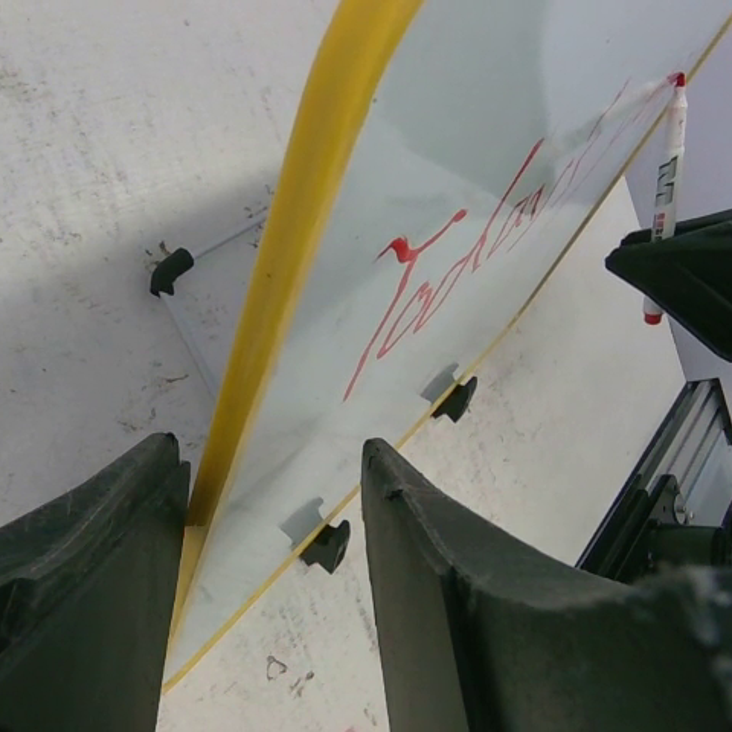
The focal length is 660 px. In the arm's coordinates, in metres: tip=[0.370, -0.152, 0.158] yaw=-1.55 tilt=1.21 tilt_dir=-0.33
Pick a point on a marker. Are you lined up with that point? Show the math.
Marker: at (661, 212)
Going straight down, the gripper lands at: (27, 469)
Error right in the image ≈ 0.251 m
Error up in the image ≈ 0.134 m
Image right, in the arm's axes = (cos(yaw), sin(yaw)) = (cos(-1.55), sin(-1.55)) = (0.021, -1.000)
Image up, in the arm's axes = (-sin(yaw), cos(yaw)) = (1.000, 0.021)
Move = error right × image right + error up × image up = 0.251 × (0.021, -1.000) + 0.134 × (1.000, 0.021) = (0.139, -0.248) m
Goal = tip + move = (0.370, -0.152) + (0.139, -0.248) = (0.509, -0.400) m
Length of the move = √(0.139² + (-0.248)²) = 0.284 m
Lined up (within 0.02 m)? 0.284 ≥ 0.02, so no
